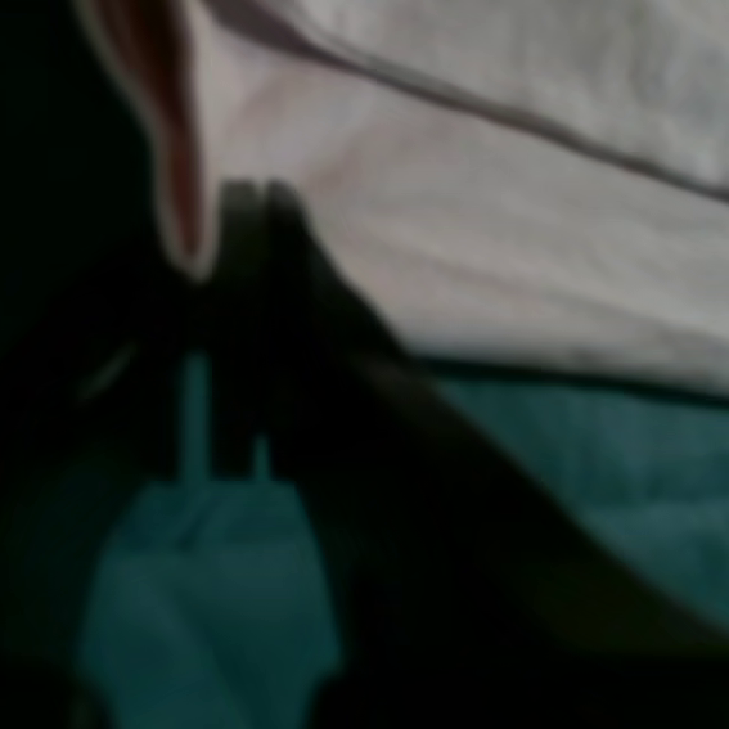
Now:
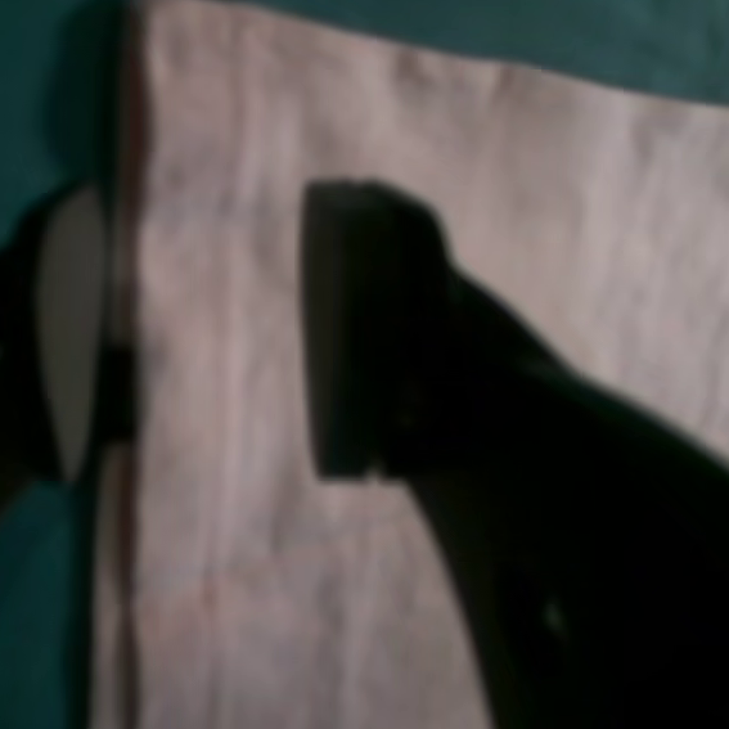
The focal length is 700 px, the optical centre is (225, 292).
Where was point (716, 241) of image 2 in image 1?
out of view
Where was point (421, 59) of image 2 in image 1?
out of view
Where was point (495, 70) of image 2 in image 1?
out of view
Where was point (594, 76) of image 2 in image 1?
out of view
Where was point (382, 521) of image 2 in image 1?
[448, 187]
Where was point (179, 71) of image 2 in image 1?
out of view
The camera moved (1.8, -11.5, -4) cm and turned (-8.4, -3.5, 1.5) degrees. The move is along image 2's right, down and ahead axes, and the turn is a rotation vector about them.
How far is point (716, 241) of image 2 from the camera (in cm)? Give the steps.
Match in image 1: out of view, so can't triangulate
Estimated depth ≈ 23.6 cm
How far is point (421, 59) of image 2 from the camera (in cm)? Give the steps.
Match in image 1: out of view, so can't triangulate
Estimated depth ≈ 16.8 cm
